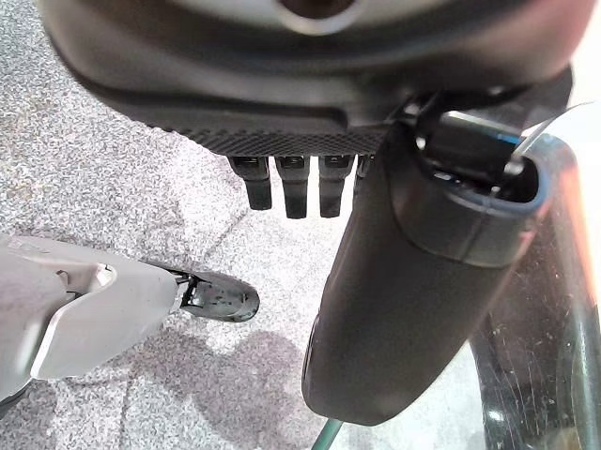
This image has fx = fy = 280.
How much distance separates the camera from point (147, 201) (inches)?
about 17.5 inches
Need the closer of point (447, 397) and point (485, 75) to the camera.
point (485, 75)
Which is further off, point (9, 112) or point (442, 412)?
point (442, 412)
